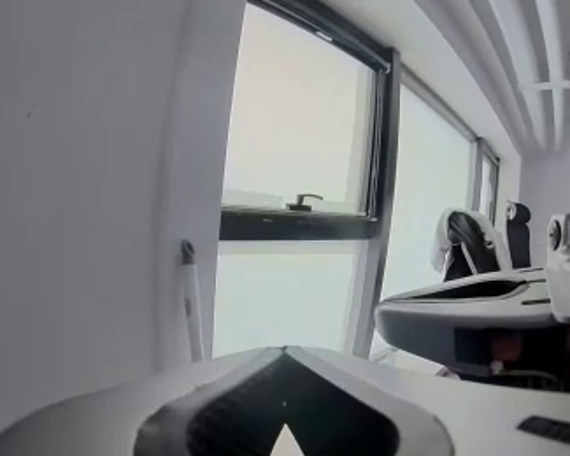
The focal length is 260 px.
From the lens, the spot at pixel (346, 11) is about 88.7 cm away.
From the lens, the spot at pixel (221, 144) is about 42.0 cm away.
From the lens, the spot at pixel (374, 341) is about 140.6 cm away.
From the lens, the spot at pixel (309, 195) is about 100.4 cm away.
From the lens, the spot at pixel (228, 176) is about 82.2 cm away.
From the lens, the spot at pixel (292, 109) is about 91.7 cm away.
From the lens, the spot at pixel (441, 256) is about 125.2 cm away.
